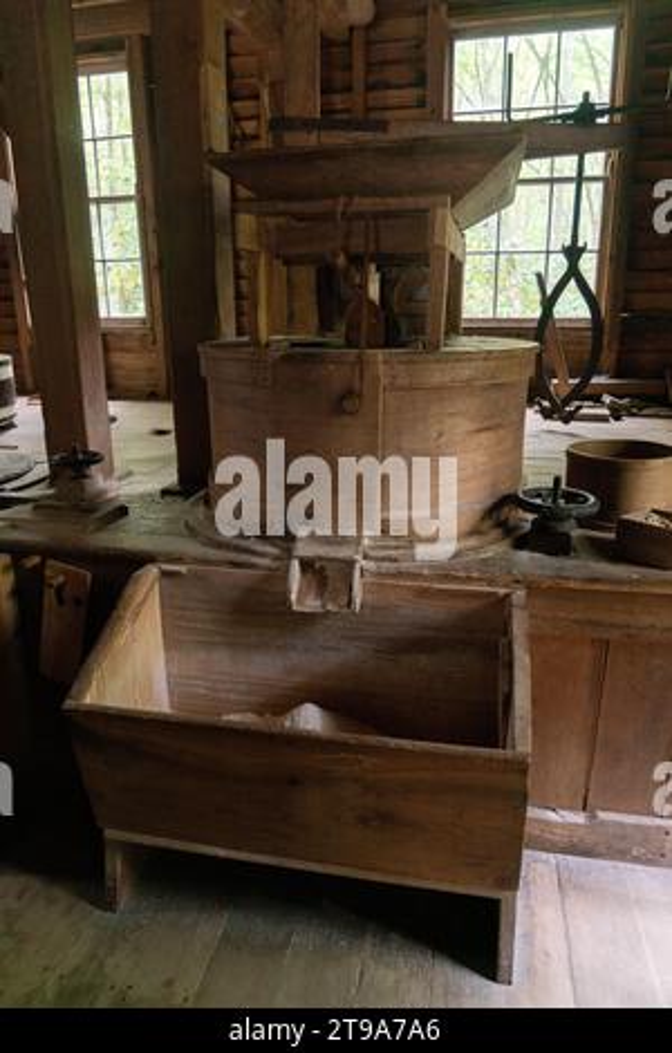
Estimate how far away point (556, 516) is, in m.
1.959
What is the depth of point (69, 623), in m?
2.082
